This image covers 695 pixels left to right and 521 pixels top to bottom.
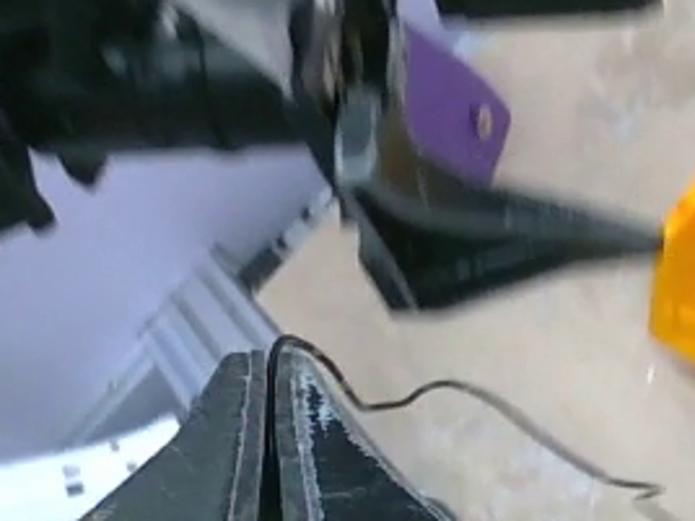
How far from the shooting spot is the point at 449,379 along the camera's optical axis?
2.102ft

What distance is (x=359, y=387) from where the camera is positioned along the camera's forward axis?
2.228ft

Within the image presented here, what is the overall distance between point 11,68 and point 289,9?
9.5cm

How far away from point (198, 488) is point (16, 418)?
76.3cm

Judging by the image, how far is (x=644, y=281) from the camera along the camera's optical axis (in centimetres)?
59.8

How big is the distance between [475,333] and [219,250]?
0.260 metres

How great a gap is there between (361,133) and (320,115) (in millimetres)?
28

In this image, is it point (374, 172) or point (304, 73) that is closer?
point (374, 172)

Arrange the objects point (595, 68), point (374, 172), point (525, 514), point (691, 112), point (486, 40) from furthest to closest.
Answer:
point (486, 40), point (595, 68), point (691, 112), point (525, 514), point (374, 172)

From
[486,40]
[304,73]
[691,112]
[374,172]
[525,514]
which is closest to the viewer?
[374,172]

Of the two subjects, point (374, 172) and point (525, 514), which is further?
point (525, 514)

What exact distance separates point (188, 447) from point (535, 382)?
0.520 meters

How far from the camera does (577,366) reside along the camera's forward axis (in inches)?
23.47

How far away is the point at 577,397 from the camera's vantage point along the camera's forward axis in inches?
23.10

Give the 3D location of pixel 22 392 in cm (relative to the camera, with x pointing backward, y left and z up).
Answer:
(-79.5, 25.9, -10.5)

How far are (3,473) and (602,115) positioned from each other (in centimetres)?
42.9

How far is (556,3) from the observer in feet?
1.163

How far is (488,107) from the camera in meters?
0.695

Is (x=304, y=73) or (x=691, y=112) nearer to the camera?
(x=304, y=73)

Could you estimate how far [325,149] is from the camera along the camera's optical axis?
11.68 inches

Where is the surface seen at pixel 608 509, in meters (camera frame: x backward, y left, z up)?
(-0.544, -0.136, -0.131)

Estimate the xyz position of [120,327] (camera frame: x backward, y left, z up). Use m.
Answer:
(-0.813, 0.183, -0.054)

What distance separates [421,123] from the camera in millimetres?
647
